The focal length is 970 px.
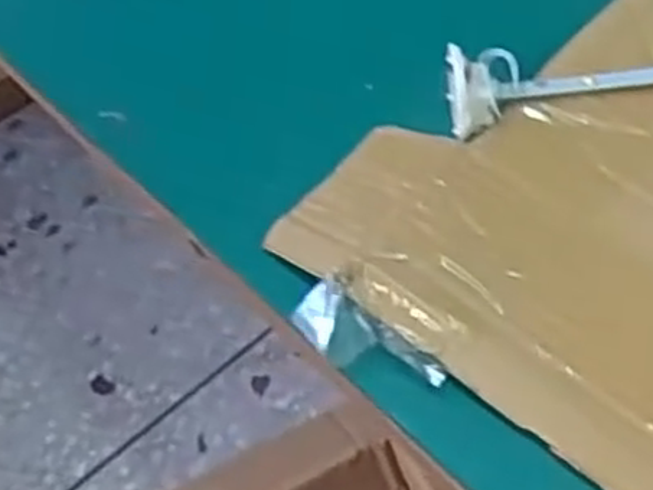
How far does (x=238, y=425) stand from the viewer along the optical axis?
122.9 centimetres

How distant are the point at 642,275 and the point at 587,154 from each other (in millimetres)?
57

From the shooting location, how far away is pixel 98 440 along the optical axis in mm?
1269

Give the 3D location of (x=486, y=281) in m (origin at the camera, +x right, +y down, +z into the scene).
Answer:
(0.055, 0.013, 0.331)

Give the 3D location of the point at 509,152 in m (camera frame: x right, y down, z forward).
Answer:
(0.070, -0.036, 0.368)

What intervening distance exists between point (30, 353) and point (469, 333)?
3.772ft

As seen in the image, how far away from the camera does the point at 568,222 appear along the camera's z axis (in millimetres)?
345

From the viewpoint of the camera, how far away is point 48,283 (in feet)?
4.711

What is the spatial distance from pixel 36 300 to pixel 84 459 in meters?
0.257

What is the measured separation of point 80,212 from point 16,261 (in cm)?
10.8

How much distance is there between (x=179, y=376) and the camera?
4.291 ft

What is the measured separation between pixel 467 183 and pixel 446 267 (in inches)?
1.62

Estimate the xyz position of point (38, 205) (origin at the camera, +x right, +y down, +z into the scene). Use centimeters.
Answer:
(-42.3, -6.5, 154.5)

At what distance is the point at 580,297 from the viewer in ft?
1.069

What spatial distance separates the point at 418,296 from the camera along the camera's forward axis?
33.0 cm

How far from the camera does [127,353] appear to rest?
4.393 ft

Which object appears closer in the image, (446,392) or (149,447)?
(446,392)

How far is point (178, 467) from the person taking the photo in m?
1.228

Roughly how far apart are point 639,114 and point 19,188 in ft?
4.391
